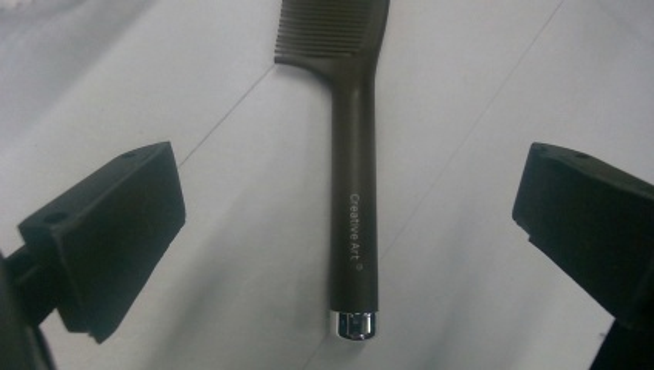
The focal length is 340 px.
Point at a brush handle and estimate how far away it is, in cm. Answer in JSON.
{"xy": [352, 295], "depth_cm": 12.6}
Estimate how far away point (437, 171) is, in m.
0.16
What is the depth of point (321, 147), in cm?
15.2
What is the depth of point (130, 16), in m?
0.15
